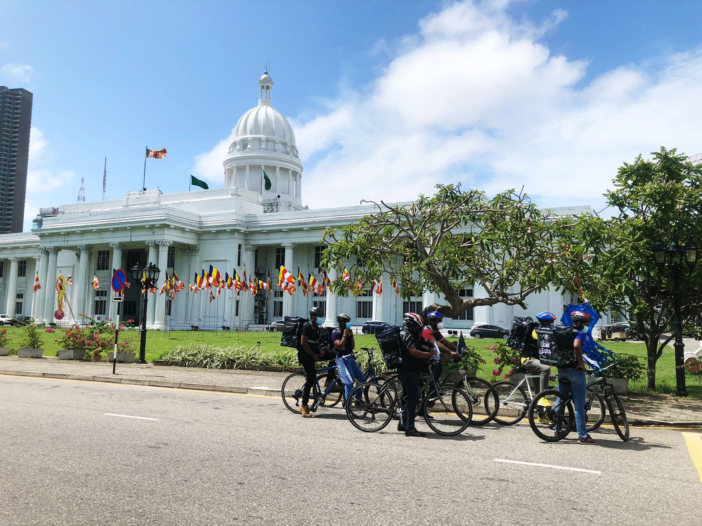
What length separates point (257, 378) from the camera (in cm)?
1708

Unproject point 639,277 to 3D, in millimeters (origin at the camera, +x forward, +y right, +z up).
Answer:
(15578, 7672, -380)

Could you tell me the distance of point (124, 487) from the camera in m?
6.02

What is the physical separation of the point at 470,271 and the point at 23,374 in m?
14.3

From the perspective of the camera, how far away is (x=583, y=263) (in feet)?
43.2

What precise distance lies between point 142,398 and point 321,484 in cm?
838

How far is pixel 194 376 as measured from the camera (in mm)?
17578

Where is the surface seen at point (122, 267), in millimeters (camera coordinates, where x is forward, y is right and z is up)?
(66062, -25795, -520)

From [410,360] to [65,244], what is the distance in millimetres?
64777

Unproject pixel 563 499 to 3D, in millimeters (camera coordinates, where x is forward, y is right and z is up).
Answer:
(5863, 2127, -2369)

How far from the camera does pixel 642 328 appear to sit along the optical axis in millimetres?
15383

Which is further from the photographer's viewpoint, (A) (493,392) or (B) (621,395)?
(B) (621,395)

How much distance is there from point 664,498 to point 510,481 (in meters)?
1.52

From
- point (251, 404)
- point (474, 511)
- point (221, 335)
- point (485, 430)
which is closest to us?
point (474, 511)

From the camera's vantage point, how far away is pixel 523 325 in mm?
10320

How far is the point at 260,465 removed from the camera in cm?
700

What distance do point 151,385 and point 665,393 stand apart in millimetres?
13364

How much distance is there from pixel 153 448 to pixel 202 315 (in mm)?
54675

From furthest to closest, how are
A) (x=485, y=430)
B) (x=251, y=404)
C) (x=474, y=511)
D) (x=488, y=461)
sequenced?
(x=251, y=404)
(x=485, y=430)
(x=488, y=461)
(x=474, y=511)

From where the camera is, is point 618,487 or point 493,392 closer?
point 618,487

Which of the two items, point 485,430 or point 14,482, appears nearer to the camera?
point 14,482

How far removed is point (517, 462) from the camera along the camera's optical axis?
7.36 meters

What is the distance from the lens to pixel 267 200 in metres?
74.7
